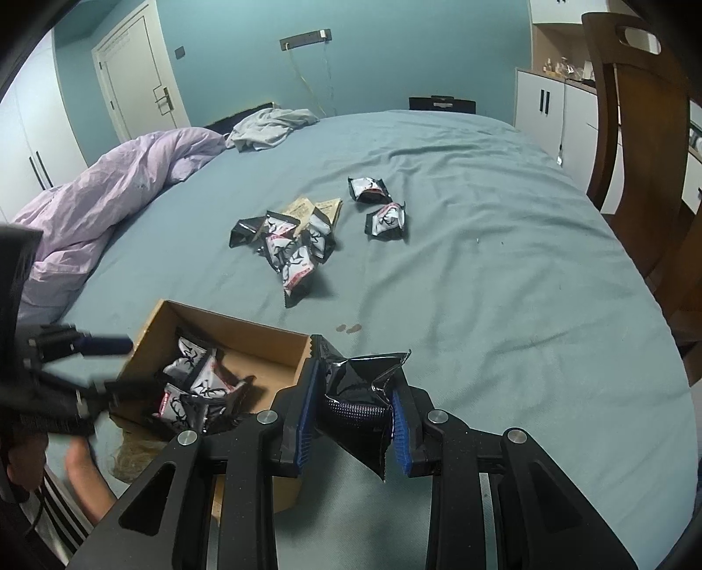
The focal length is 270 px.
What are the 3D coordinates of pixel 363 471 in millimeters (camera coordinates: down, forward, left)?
(135, 179, -10)

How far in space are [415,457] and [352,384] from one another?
2.10 inches

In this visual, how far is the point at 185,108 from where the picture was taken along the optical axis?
143.5 centimetres

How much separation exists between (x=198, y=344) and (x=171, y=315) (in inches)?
1.65

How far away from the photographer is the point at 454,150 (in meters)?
0.499

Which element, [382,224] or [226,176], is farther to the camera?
[226,176]

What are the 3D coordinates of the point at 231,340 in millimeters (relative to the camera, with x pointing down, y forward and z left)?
(41, 241, 115)

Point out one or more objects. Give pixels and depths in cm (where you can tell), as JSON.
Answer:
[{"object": "wooden chair", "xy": [636, 132]}, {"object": "cardboard box", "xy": [263, 347], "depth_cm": 22.6}, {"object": "grey-blue bed sheet", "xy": [483, 263], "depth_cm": 28.7}, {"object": "crumpled black snack packet", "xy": [360, 395], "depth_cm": 10.9}]

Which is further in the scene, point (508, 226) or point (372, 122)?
point (372, 122)

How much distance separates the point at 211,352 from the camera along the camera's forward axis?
23.5cm

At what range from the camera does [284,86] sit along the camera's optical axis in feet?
4.445

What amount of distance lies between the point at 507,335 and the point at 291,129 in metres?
0.874

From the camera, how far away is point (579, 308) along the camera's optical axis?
224mm

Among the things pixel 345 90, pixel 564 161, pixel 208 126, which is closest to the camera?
pixel 564 161

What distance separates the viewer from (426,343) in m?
0.239

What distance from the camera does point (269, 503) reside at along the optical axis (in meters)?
0.047

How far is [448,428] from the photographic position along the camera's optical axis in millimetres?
69

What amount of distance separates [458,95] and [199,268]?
1.789 meters
